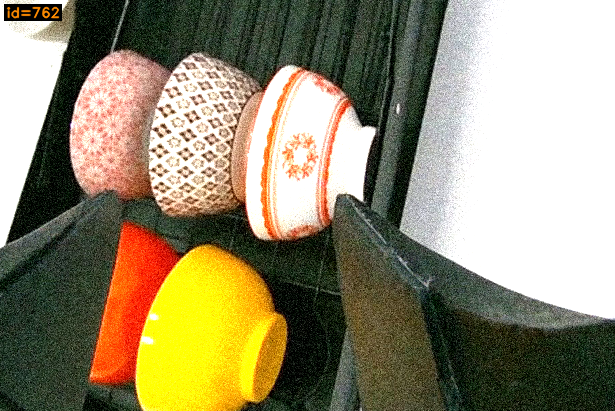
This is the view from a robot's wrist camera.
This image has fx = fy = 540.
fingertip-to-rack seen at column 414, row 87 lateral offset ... 12.2 centimeters to the right.
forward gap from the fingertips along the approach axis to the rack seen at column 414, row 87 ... 18.0 centimeters.
